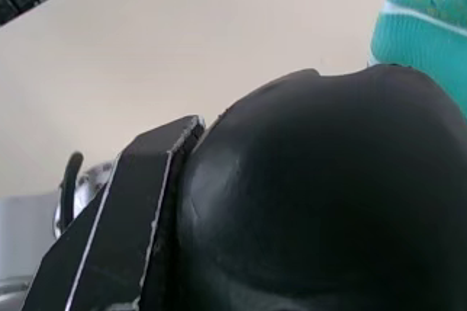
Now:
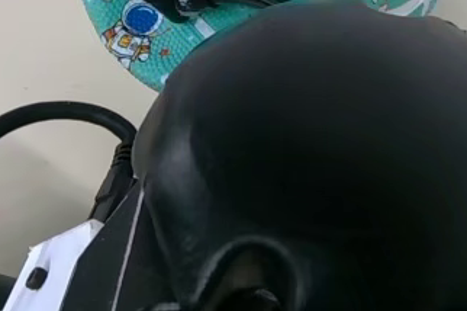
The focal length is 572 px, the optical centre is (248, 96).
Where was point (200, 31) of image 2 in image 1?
out of view
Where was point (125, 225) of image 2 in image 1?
on the gripper
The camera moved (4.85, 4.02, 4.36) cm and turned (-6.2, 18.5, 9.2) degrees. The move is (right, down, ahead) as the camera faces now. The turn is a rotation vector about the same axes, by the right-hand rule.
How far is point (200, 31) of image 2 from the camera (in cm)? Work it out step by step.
Same point in image 1: out of view, so can't triangulate
Depth by eye ~ 23.9 cm
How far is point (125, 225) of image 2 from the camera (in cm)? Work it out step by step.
Same point in image 1: it moves with the camera, so can't triangulate
Depth by eye ~ 6.9 cm
